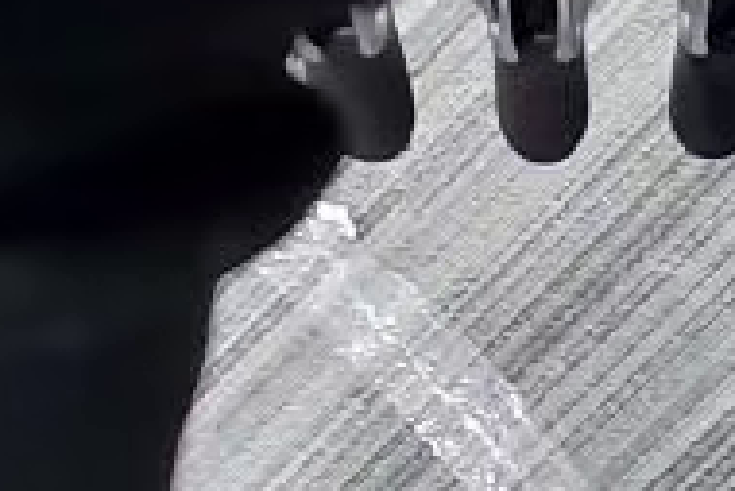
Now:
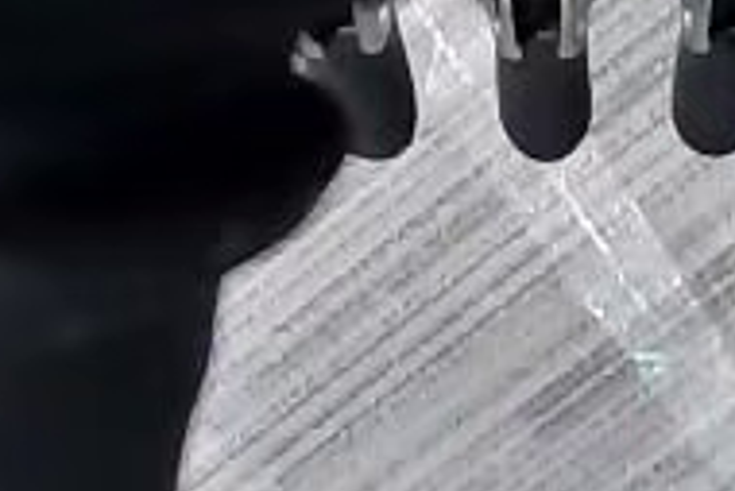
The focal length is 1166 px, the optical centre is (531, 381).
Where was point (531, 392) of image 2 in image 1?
out of view
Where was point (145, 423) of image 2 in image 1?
on the gripper
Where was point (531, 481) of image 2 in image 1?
out of view
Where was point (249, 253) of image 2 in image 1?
on the gripper
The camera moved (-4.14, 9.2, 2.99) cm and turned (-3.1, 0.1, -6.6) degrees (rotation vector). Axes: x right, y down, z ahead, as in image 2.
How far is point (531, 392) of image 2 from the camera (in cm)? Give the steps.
Match in image 1: out of view, so can't triangulate
Estimated depth ≈ 59.1 cm
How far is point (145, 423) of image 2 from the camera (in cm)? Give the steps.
Match in image 1: it moves with the camera, so can't triangulate
Estimated depth ≈ 6.3 cm
